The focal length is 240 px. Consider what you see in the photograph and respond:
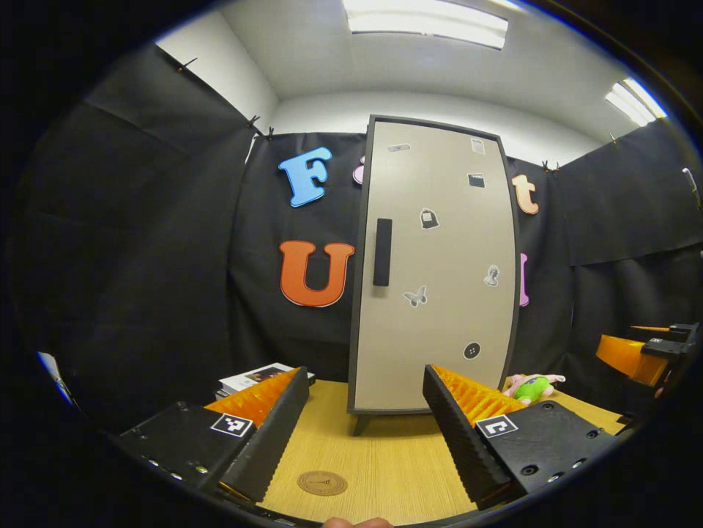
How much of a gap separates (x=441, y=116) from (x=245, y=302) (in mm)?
1630

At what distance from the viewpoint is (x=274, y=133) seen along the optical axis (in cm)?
108.1

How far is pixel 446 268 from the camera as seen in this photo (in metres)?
0.45

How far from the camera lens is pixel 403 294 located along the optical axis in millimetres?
450

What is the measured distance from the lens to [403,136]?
489mm

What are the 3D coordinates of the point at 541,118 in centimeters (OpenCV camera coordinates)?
(123.8, -113.7, 87.1)

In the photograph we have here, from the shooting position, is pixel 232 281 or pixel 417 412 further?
pixel 232 281

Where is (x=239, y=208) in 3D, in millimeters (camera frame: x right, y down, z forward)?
(-515, -284, 962)

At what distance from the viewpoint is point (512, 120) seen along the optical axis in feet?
3.10

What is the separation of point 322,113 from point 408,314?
158.5 centimetres

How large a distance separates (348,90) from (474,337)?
1921 mm

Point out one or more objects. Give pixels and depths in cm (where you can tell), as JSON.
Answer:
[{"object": "tall beige cabinet door", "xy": [434, 271], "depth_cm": 45.1}, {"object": "wooden bench", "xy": [383, 469]}, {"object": "round brown coaster", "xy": [322, 482]}]

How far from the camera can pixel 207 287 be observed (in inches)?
31.46

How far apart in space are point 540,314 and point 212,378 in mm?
1503

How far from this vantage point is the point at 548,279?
82.9cm

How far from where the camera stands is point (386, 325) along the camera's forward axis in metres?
0.44

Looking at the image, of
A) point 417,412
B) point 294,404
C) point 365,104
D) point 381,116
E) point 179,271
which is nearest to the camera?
point 294,404

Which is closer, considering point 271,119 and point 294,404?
point 294,404
